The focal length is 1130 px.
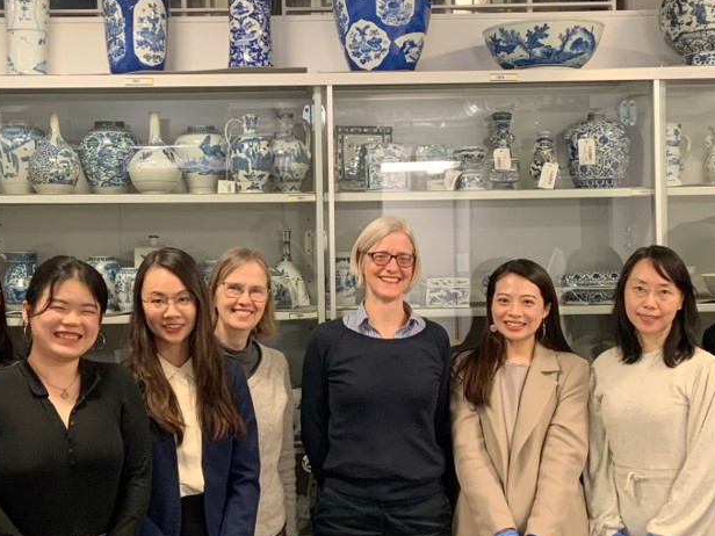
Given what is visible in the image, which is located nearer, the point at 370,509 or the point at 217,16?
the point at 370,509

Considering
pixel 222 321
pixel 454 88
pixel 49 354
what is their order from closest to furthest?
pixel 49 354 < pixel 222 321 < pixel 454 88

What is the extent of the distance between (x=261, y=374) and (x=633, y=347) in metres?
0.96

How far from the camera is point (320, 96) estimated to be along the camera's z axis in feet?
11.1

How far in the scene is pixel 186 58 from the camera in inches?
145

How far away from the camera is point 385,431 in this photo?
9.50 ft

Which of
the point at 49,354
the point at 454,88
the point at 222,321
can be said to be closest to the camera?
the point at 49,354

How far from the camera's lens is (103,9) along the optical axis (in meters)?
3.47

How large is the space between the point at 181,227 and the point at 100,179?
0.31 metres

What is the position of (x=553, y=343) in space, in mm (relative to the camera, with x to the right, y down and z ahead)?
(515, 200, 3010)

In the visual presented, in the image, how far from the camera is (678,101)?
11.6 feet

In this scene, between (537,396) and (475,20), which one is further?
(475,20)

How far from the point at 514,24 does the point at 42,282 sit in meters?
1.72

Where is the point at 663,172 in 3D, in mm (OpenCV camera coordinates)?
(911, -287, 3409)

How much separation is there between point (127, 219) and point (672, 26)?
5.93ft

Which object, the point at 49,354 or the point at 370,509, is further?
the point at 370,509

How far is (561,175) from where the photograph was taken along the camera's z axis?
359 centimetres

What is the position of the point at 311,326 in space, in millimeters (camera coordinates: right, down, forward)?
(-145, 182, 3526)

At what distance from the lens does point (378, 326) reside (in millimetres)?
2968

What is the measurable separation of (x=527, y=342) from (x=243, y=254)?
0.78 m

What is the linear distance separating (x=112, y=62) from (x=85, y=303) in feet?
4.36

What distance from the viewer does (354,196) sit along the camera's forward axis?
3432 millimetres

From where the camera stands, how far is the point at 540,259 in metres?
3.64
